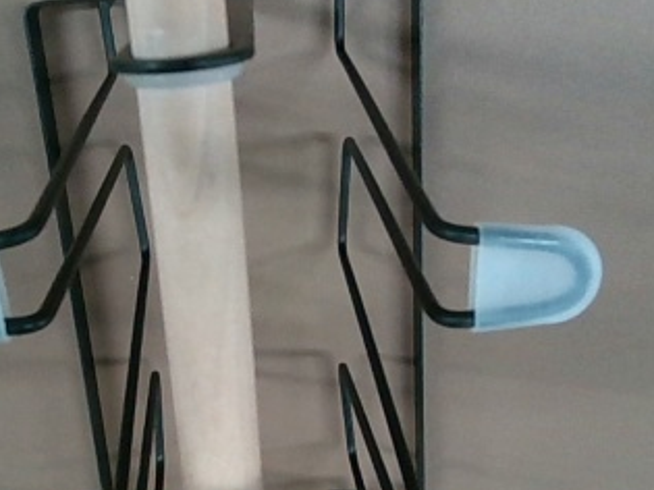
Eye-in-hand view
[request] Camera distance of pixel column 179, row 73? Give it in cm. Leave out the unit.
[reply] 12.1
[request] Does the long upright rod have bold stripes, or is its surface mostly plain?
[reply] Its surface is mostly plain, with no bold stripes.
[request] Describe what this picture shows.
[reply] A pale wooden rod stands upright among bent metal wires, one of which loops around it, with a translucent cap on the wire ends at the right, all against a plain background.
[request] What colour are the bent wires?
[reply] The bent wires are black.
